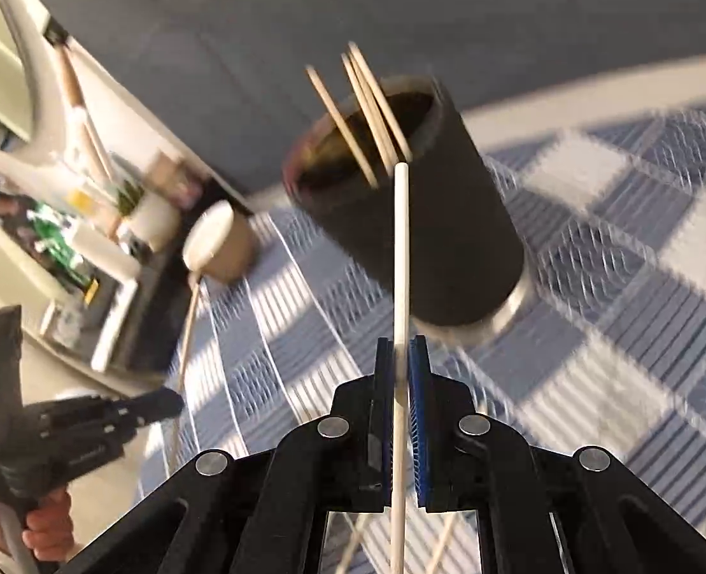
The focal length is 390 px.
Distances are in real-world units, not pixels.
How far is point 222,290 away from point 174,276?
97 mm

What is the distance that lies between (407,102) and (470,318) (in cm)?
15.2

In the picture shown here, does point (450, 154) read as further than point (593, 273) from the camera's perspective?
No

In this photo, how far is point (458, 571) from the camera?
200mm

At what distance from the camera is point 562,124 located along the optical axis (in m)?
0.332

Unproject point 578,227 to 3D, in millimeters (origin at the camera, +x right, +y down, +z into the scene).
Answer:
(178, -45, 272)

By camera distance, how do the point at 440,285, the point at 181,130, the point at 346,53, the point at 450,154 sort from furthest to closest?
the point at 181,130, the point at 346,53, the point at 440,285, the point at 450,154

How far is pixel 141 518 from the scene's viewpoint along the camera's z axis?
0.056 meters

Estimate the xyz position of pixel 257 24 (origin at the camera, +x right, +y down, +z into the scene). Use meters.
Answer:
(-0.115, -0.288, 0.359)

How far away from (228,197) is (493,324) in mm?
537

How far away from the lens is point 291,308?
1.407 feet

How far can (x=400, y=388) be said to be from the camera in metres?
0.124

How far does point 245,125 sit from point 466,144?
0.412m

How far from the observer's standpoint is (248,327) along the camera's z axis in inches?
18.05

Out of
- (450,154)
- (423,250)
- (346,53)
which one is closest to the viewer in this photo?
(450,154)

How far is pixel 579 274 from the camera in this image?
0.832 feet

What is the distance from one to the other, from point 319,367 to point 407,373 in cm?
24.8

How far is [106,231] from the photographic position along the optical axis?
70.7 centimetres

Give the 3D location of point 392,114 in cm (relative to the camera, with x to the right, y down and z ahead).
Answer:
(2.3, -10.5, 22.4)

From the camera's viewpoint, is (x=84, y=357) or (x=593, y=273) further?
(x=84, y=357)

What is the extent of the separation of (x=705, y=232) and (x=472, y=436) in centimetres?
26.6

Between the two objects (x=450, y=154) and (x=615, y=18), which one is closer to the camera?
(x=450, y=154)

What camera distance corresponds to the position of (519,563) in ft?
0.149
